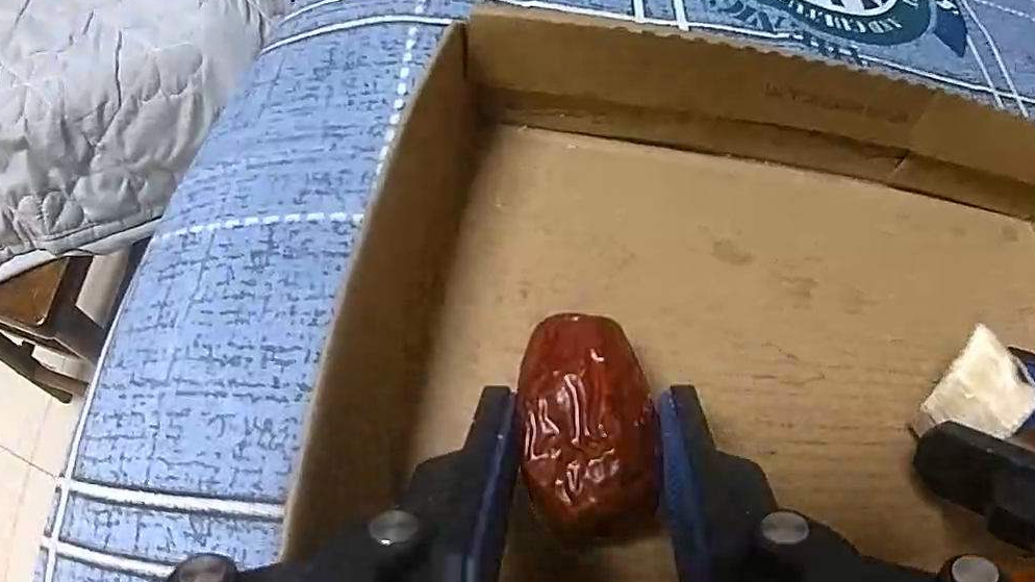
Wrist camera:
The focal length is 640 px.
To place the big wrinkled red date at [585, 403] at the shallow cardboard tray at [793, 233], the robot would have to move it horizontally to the right in the image.
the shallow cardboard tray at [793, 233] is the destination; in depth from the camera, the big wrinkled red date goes farther
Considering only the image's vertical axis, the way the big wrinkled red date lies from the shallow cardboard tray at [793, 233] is down.
